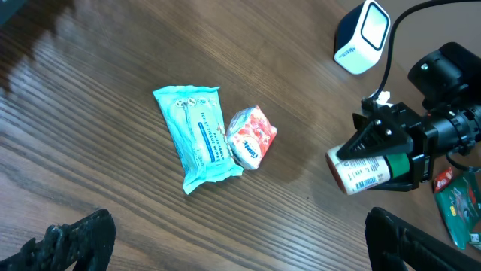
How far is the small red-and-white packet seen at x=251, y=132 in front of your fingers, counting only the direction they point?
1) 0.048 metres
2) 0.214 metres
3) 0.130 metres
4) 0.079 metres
2
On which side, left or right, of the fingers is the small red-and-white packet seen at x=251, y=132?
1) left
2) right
2
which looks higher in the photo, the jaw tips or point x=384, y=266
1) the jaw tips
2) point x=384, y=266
1
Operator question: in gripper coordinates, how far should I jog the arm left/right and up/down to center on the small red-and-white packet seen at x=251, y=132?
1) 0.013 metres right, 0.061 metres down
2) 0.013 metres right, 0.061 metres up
1
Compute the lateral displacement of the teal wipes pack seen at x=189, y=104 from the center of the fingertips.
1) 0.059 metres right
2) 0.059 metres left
2
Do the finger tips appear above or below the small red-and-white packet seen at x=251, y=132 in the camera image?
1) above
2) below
2
